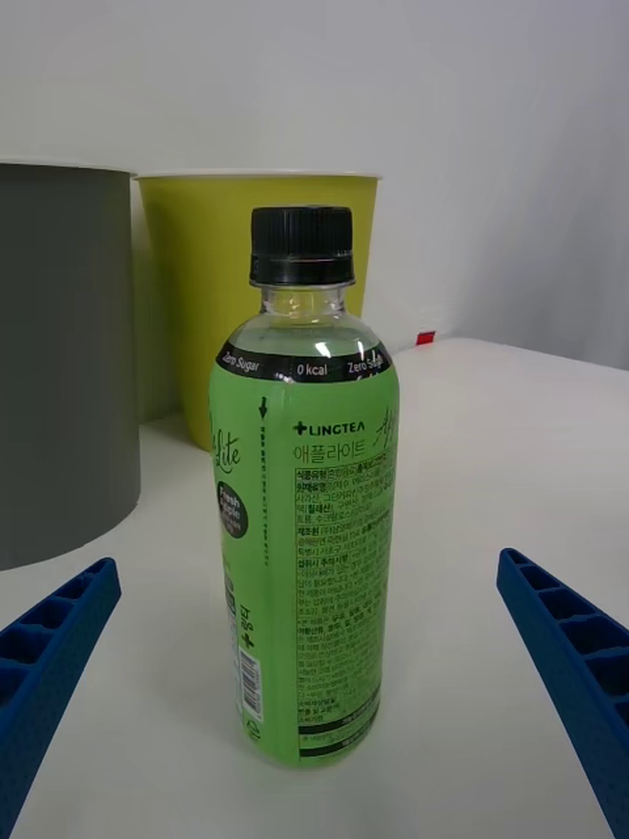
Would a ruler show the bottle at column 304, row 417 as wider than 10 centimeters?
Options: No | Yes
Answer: No
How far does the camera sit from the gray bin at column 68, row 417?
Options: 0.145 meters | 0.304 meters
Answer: 0.304 meters
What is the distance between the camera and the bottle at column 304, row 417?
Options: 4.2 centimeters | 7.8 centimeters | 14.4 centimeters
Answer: 14.4 centimeters
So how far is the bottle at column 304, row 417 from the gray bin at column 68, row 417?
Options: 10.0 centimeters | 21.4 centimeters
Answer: 21.4 centimeters
